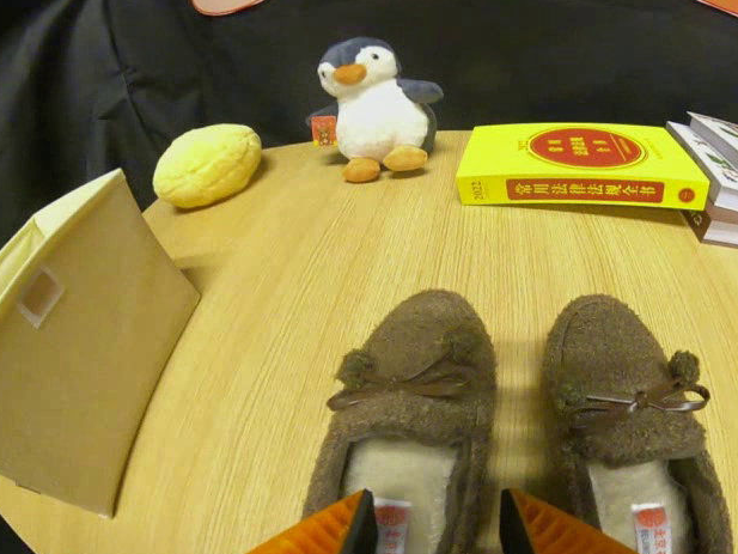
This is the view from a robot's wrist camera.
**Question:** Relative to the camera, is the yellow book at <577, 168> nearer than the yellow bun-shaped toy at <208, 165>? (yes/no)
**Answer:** yes

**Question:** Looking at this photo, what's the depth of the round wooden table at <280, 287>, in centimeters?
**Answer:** 37 cm

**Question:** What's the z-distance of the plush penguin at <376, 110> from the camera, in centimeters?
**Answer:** 45 cm

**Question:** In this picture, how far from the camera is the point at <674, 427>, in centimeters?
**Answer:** 13 cm

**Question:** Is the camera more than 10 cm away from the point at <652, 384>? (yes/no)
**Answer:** yes

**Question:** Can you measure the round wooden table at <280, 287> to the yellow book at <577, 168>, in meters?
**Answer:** 0.33 m

